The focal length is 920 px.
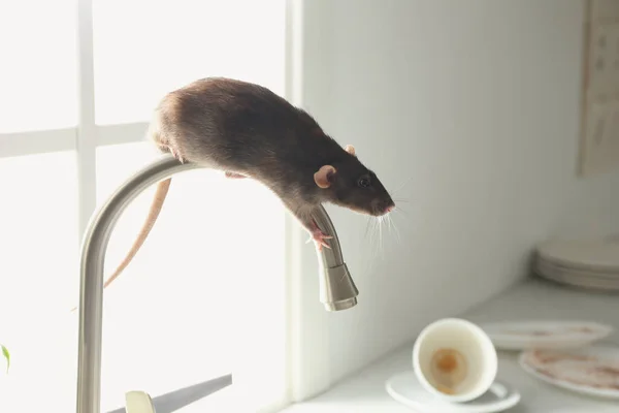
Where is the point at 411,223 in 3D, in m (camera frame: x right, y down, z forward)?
(0.19, 0.03, 1.69)

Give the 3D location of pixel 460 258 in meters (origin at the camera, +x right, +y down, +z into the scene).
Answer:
(0.31, 0.11, 1.87)

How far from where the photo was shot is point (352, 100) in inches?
57.9

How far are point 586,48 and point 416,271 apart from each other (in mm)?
948

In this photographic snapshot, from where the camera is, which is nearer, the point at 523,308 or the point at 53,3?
the point at 53,3

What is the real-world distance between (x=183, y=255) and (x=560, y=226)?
4.22 feet

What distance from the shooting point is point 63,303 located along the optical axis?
3.78ft

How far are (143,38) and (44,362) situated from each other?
0.43 m

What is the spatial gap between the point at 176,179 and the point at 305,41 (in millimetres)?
270

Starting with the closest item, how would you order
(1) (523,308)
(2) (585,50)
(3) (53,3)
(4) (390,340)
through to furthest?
(3) (53,3), (4) (390,340), (1) (523,308), (2) (585,50)

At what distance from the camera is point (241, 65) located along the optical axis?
1.32m

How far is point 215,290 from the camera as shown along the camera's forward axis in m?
1.37

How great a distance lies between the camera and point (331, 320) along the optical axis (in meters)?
1.47

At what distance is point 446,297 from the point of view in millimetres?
1827

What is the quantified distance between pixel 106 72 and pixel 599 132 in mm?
1623

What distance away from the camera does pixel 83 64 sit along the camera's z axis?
42.5 inches

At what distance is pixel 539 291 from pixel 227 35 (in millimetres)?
1093

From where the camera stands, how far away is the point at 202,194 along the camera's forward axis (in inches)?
52.7

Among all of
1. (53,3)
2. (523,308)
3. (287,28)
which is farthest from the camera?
(523,308)

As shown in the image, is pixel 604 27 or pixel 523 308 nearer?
pixel 523 308

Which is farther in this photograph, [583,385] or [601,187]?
[601,187]

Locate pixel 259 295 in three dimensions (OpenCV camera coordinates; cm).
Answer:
(-7, 13, 137)

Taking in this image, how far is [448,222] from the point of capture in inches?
71.6
